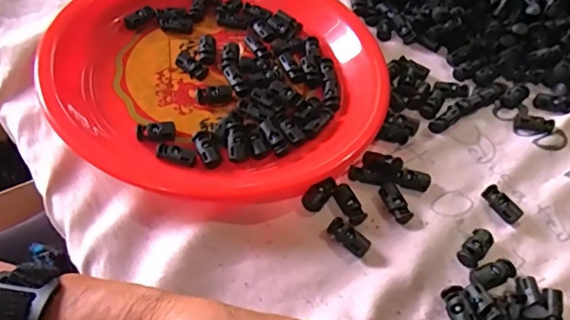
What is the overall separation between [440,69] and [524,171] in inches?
4.33

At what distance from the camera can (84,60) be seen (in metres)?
0.38

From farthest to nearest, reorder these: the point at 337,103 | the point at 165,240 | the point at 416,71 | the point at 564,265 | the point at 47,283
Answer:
the point at 416,71, the point at 337,103, the point at 564,265, the point at 165,240, the point at 47,283

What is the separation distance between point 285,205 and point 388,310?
0.09 m

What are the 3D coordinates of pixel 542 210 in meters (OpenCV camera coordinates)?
(0.174, 0.034, 0.368)

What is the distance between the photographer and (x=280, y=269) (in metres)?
0.31

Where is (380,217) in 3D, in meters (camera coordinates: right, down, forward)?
(0.062, 0.038, 0.349)

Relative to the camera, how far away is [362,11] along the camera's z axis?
463 mm

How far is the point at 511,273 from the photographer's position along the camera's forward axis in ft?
1.09

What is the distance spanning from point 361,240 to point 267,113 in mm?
113

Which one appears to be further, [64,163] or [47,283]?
[64,163]

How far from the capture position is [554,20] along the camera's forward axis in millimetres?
456

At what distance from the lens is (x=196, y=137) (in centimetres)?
34.7

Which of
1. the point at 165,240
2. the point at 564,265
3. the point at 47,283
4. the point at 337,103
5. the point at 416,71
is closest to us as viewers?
the point at 47,283

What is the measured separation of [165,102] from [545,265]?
0.915ft

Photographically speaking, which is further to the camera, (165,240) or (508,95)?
(508,95)

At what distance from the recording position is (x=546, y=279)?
13.23 inches

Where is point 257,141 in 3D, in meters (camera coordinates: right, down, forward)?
(-0.020, -0.013, 0.356)

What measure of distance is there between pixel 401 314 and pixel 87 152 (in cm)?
21.2

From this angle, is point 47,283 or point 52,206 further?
point 52,206

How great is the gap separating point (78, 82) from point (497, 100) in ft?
1.09

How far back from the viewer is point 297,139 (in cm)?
36.6

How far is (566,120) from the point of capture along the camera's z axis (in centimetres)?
42.7
